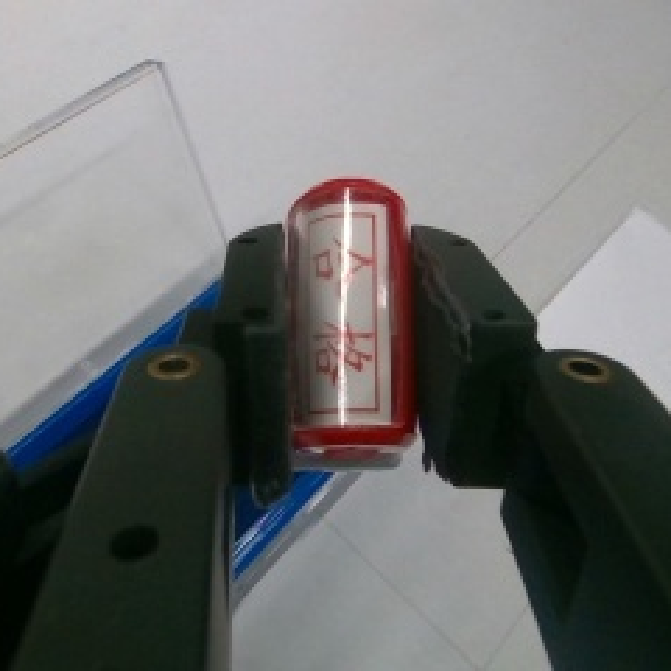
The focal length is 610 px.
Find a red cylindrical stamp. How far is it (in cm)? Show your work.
Location: (348, 216)
Opposite edges: (346, 179), (355, 456)
Size in the image = √((355 - 346)² + (456 - 179)²) = 277 px
Actual size ≈ 4.8 cm
Depth = focal length × actual size / size in the image = 610 × 4.8 / 277 = 10.6 cm
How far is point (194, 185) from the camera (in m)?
0.28
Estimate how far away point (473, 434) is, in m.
0.09
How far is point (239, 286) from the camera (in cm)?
9.3
